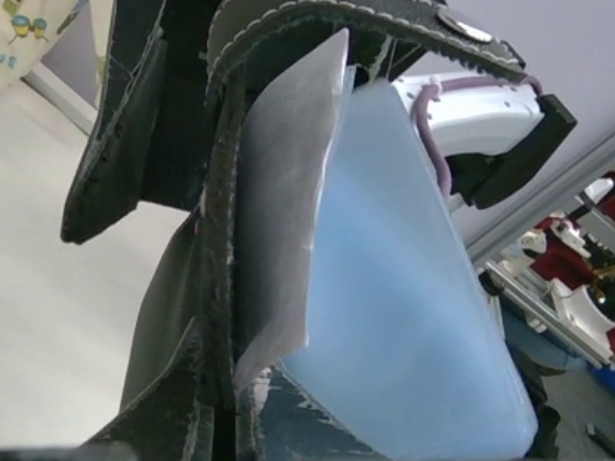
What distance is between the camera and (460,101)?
1.466 ft

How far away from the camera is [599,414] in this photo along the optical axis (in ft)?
12.344

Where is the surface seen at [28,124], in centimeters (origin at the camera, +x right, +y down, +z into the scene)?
(-35.0, -13.3, 76.7)

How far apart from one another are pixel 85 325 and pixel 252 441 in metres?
0.605

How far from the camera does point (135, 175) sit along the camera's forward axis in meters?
0.211

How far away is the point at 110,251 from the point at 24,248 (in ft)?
0.349

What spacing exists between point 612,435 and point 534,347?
257.9 centimetres

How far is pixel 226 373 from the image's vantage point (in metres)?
0.099

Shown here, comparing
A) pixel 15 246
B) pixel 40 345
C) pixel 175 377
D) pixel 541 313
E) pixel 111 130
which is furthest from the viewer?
pixel 541 313

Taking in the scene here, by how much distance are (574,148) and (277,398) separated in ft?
2.738

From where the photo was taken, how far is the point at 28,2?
2.206 ft

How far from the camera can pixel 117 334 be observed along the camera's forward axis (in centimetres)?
65.3

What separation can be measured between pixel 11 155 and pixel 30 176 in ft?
0.113

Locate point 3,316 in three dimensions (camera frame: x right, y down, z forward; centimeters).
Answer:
(-28.8, 8.2, 57.4)

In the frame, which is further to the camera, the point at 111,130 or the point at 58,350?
the point at 58,350

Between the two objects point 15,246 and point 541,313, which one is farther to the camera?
point 541,313

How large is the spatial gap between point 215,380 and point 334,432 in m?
0.024

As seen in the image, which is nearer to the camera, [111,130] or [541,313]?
[111,130]

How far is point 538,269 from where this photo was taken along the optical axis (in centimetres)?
156.8

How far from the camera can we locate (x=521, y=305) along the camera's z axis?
4.897 ft

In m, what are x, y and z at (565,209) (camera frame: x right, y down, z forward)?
(0.388, -0.032, 1.023)

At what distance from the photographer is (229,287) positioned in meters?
0.107

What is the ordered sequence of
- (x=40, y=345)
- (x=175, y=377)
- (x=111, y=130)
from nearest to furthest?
(x=175, y=377), (x=111, y=130), (x=40, y=345)
